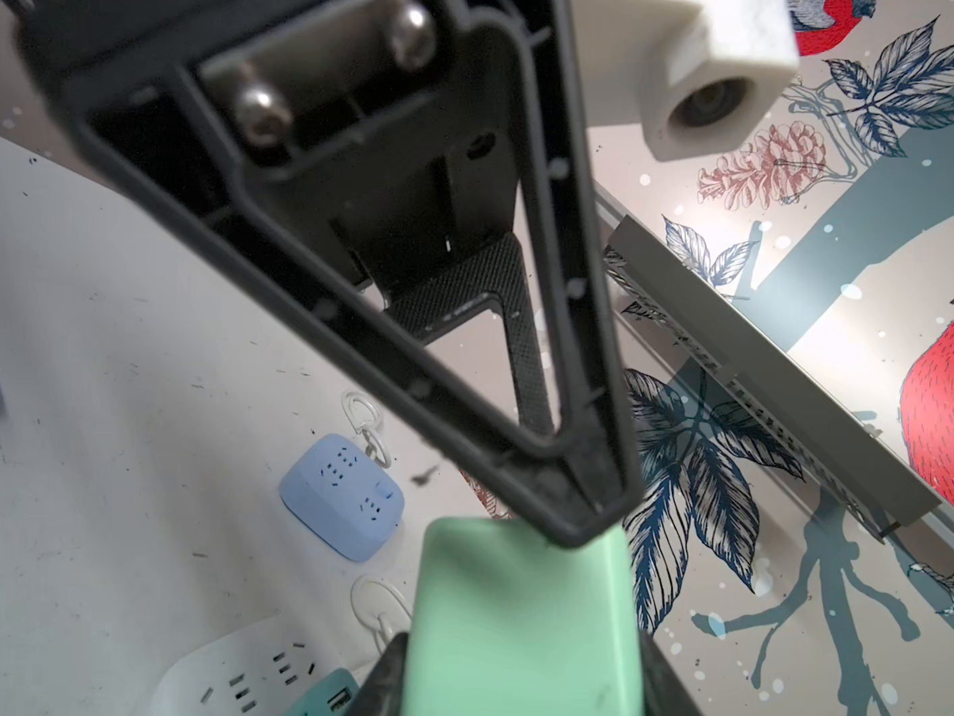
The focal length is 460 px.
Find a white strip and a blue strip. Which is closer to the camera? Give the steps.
White strip: pixel (212, 689), depth ≈ 20.2 cm
Blue strip: pixel (342, 496), depth ≈ 37.3 cm
Comparison: 20.2 < 37.3
Answer: white strip
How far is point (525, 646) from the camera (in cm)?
7.5
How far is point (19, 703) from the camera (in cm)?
17.8
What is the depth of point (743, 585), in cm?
57.9
